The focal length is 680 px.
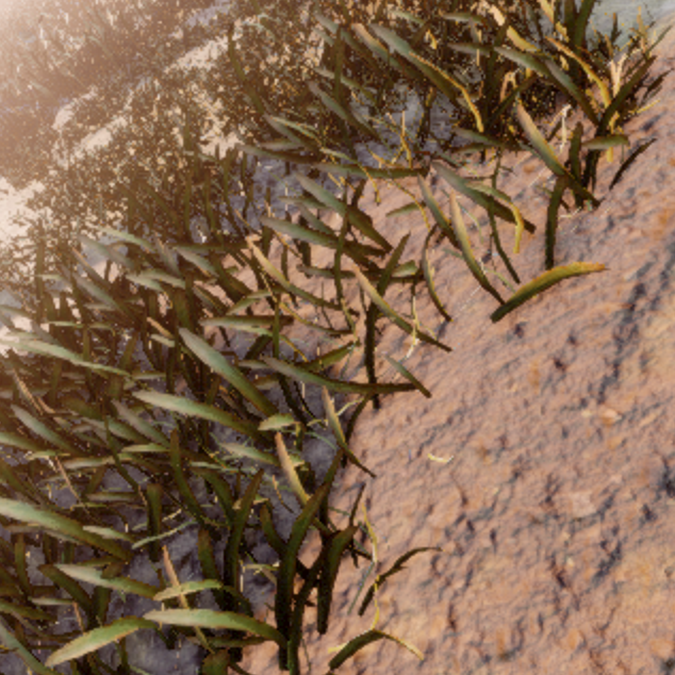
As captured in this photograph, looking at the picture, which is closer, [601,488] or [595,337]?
[601,488]

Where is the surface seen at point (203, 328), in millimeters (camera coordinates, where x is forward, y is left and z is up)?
(5153, 997, 31)

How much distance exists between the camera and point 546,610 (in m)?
2.19

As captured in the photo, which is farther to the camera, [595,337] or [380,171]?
[380,171]

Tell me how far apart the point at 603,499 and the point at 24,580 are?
9.89 feet

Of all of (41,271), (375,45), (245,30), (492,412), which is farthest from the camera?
(245,30)

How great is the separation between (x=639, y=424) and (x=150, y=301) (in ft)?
11.1

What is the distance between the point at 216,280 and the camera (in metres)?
5.12

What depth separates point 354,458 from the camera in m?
2.97

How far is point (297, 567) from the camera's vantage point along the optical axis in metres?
2.73

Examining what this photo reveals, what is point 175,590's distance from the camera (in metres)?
2.25

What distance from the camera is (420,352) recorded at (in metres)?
3.60

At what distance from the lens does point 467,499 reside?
2.71 metres

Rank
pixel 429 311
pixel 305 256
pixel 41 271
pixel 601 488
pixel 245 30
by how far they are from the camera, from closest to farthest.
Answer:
pixel 601 488
pixel 429 311
pixel 305 256
pixel 41 271
pixel 245 30

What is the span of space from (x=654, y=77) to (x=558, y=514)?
322 cm

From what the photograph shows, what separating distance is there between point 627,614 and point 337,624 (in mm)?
1106

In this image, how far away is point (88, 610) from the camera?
10.5 ft

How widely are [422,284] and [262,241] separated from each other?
138cm

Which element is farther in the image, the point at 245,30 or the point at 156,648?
the point at 245,30

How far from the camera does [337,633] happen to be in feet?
8.42

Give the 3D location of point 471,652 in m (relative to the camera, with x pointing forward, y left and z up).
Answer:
(2.21, -0.46, -1.09)

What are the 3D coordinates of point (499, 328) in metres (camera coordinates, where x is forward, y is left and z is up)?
(3.40, -0.81, 0.02)

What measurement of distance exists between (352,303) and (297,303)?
470 mm
